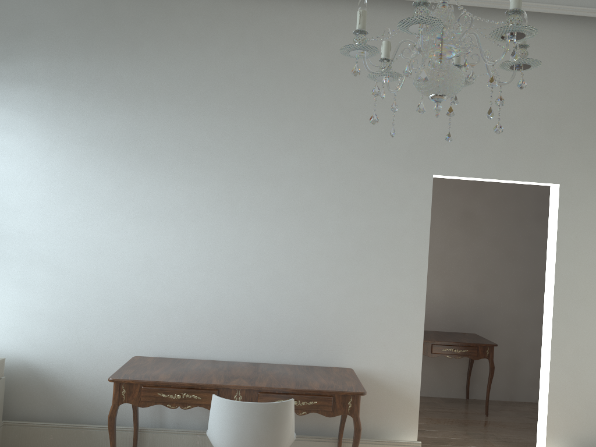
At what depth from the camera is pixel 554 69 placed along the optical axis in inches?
144

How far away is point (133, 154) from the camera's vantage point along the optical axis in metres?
3.49

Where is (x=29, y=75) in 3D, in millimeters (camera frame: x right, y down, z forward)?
(-1802, -996, 3470)

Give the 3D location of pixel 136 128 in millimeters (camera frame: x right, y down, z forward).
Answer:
(-1094, -641, 3496)

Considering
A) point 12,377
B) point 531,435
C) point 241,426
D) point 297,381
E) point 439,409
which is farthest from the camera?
point 439,409

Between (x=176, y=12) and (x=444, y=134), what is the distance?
2029 mm

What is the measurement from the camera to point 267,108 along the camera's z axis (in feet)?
11.6

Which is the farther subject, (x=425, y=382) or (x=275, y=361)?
(x=425, y=382)

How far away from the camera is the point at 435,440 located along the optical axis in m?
4.01

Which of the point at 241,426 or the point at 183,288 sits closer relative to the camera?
the point at 241,426

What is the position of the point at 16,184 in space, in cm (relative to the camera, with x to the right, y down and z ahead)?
(-188, -26, 345)

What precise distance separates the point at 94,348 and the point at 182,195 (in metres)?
1.17

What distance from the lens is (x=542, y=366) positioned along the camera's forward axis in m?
3.68

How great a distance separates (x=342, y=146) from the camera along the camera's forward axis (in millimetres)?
3560

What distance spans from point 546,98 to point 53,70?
341cm

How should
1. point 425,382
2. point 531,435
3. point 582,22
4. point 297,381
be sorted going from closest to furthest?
point 297,381 → point 582,22 → point 531,435 → point 425,382

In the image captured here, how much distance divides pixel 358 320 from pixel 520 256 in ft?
8.36

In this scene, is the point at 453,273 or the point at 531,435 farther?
the point at 453,273

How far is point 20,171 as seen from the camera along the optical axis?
345cm

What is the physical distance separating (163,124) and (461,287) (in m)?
3.36

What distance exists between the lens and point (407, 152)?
3.58 m

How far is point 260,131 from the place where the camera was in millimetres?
3535

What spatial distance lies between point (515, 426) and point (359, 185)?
264cm
